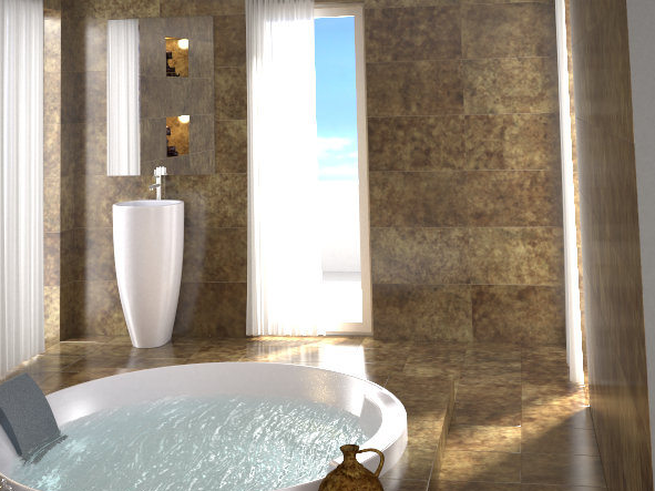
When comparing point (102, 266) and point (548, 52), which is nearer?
point (548, 52)

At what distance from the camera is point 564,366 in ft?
19.0

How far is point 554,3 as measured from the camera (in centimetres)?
595

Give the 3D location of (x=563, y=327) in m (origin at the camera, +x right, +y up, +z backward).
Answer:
(1.47, -0.49, -6.26)

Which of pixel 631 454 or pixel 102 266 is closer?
pixel 631 454

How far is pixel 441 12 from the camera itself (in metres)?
6.09

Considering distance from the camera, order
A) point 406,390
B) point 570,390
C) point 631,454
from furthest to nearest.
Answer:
point 570,390 > point 406,390 > point 631,454

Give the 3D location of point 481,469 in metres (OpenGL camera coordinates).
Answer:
(0.65, -0.90, -4.35)

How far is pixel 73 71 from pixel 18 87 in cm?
85

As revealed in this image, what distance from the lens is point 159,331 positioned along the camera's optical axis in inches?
255

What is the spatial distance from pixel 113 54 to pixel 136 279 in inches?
60.8

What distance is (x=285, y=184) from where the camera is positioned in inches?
254

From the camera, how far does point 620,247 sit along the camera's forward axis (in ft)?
9.49

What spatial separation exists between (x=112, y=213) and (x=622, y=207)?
182 inches

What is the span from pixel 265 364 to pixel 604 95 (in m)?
2.70

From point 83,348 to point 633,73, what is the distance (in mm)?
4919

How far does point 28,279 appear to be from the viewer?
613 centimetres

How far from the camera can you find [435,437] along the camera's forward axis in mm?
4361

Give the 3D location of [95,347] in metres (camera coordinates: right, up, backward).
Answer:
(-1.49, -0.62, -6.55)

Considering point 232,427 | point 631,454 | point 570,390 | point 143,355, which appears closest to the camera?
point 631,454

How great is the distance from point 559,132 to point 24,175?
11.0 feet

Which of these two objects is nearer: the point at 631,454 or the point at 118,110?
the point at 631,454

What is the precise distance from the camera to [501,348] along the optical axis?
6207 millimetres
